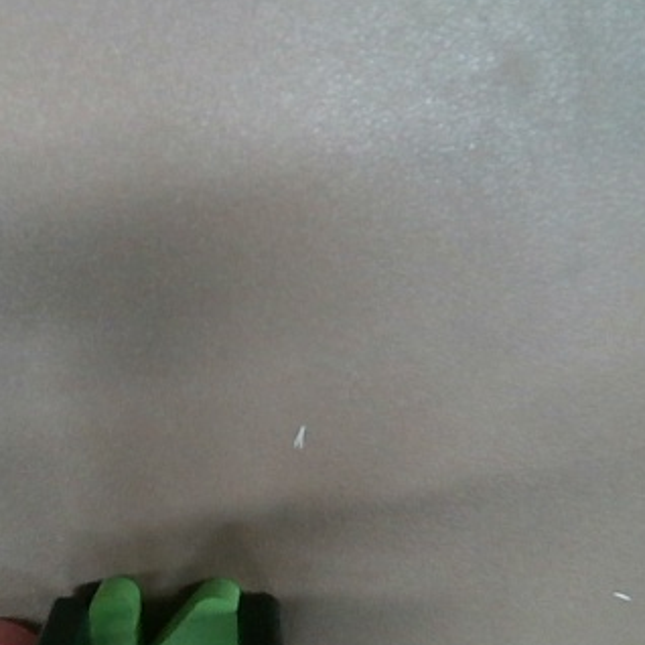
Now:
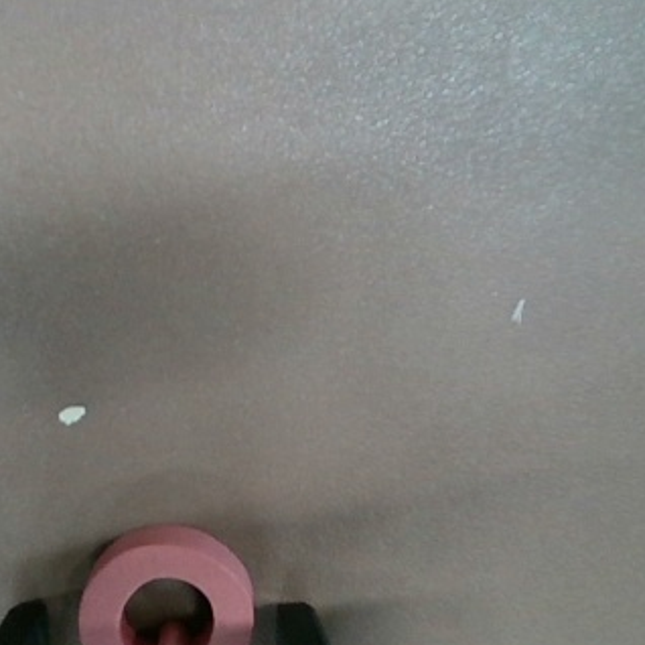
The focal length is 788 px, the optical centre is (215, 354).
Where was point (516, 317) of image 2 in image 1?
[299, 442]
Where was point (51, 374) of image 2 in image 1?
out of view
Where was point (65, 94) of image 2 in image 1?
out of view
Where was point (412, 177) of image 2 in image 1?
[193, 313]
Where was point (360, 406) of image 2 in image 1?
[156, 520]
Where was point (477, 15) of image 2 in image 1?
[245, 165]
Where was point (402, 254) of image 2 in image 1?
[187, 383]
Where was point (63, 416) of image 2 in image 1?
out of view
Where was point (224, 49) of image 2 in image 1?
[12, 197]
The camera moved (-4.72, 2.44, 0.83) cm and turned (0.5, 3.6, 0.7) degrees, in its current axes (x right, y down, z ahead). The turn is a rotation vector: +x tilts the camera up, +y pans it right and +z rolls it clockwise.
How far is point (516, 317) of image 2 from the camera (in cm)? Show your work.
In image 1: (299, 442)
Lens distortion: small
Corrected for the turn = (299, 442) rotated by (-0.5, -3.6, -0.7) degrees = (250, 448)
Shift in x = 250 - 516 = -266 px
Pixels from centre = 250 - 215 = 35 px
Depth = (focal length × move right - pixels from centre × move ahead) / shift = (788 × (-4.72) - 35 × 0.83) / (-266) = (-3719.36 - 29.05) / (-266) = -3748.41 / (-266) = 14.1 cm
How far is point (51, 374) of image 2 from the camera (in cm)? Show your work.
In image 1: out of view, so can't triangulate
Depth ≈ 14.4 cm
